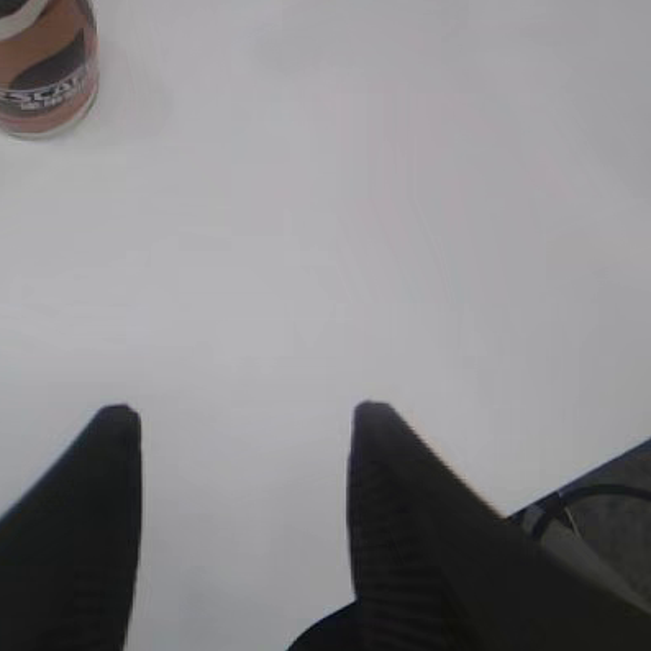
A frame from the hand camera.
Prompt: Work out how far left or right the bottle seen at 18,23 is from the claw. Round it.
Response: 3 inches left.

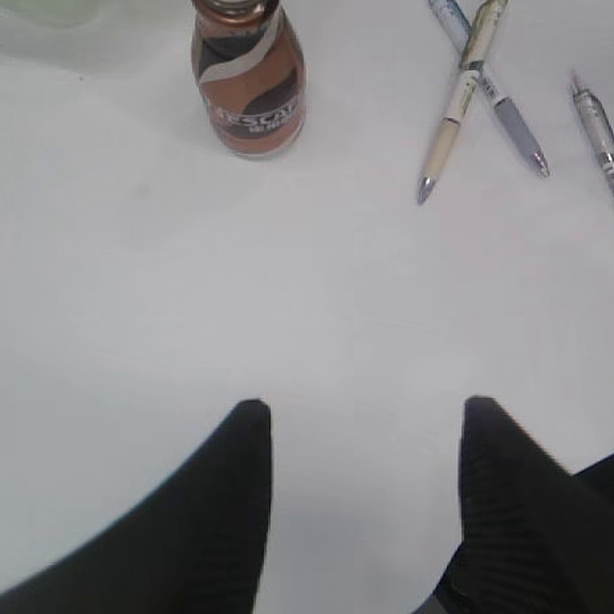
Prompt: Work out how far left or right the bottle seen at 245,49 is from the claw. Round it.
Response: 2 inches left.

